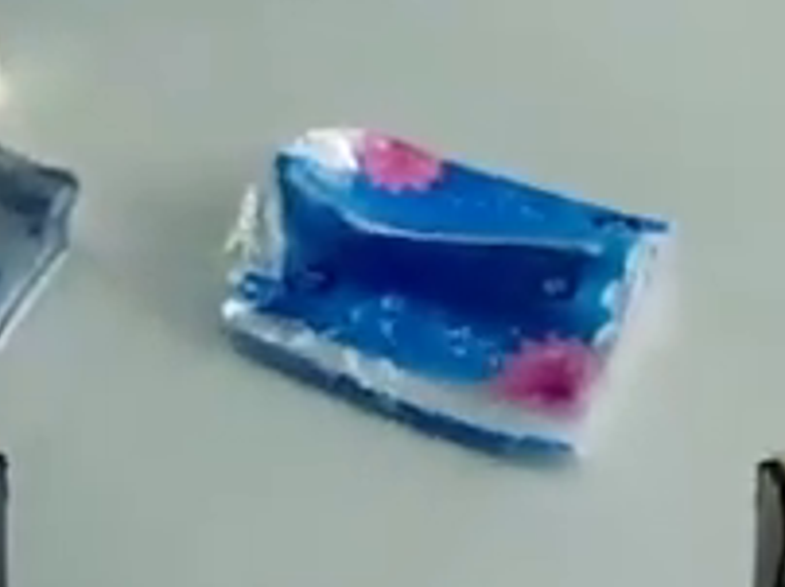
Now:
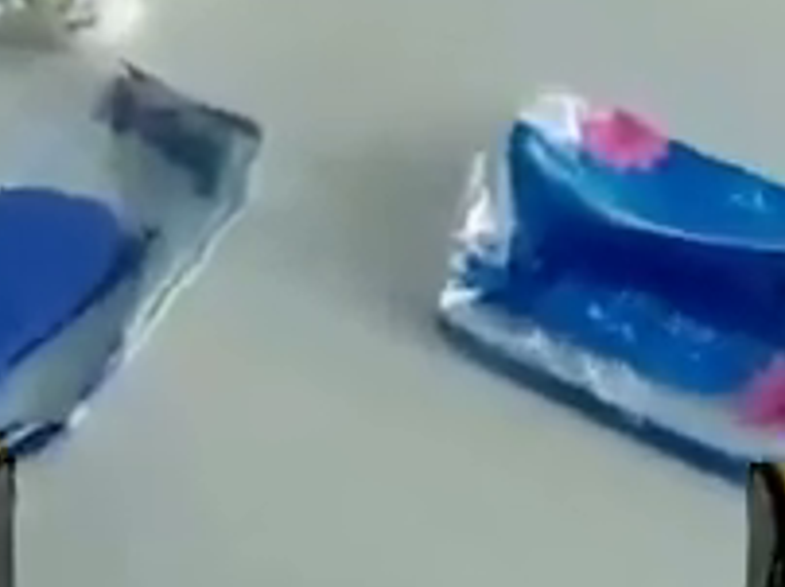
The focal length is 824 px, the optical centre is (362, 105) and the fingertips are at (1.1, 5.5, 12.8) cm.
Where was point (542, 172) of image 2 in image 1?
[304, 195]
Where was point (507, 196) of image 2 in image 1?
[277, 218]
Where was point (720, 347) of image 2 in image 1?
[476, 337]
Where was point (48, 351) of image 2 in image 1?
out of view
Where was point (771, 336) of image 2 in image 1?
[523, 323]
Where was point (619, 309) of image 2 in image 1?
[382, 309]
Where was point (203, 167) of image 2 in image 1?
[35, 216]
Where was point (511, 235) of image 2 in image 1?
[282, 252]
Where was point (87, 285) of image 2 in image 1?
out of view
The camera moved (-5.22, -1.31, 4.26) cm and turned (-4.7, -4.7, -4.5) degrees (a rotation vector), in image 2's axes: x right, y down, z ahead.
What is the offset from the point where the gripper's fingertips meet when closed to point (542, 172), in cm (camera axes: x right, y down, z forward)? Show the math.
Same point in image 1: (304, 195)
Lens distortion: small
Corrected for the turn = (304, 195) rotated by (4.7, 4.7, 4.5) degrees = (368, 125)
Shift in x = 368 − 542 = -174 px
Pixels from centre = 368 − 362 = 6 px
Depth = (focal length × move right − pixels from centre × move ahead) / shift = (824 × (-5.22) − 6 × 4.26) / (-174) = (-4301.28 − 25.56) / (-174) = -4326.84 / (-174) = 24.9 cm
Right of the camera = (x − centre x) × depth / focal length = (542 − 362) × 24.9 / 824 = 5.4 cm
Down from the camera = (y − centre y) × depth / focal length = (172 − 105) × 24.9 / 824 = 2.0 cm
From the fingertips = (right, down, depth) − fingertips = (5.4, 2.0, 24.9) − (1.1, 5.5, 12.8) = (4.3, -3.5, 12.1) cm
Between the fingers? no
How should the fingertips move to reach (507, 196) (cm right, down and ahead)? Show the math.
Same point in image 1: (277, 218)
Lens distortion: small
Corrected for the turn = (277, 218) rotated by (4.7, 4.7, 4.5) degrees = (339, 145)
Shift in x = 339 − 507 = -168 px
Pixels from centre = 339 − 362 = -23 px
Depth = (focal length × move right − pixels from centre × move ahead) / shift = (824 × (-5.22) − (-23) × 4.26) / (-168) = (-4301.28 − (-97.98)) / (-168) = -4203.3 / (-168) = 25.0 cm
Right of the camera = (x − centre x) × depth / focal length = (507 − 362) × 25.0 / 824 = 4.4 cm
Down from the camera = (y − centre y) × depth / focal length = (196 − 105) × 25.0 / 824 = 2.8 cm
From the fingertips = (right, down, depth) − fingertips = (4.4, 2.8, 25.0) − (1.1, 5.5, 12.8) = (3.3, -2.7, 12.2) cm
Between the fingers? no
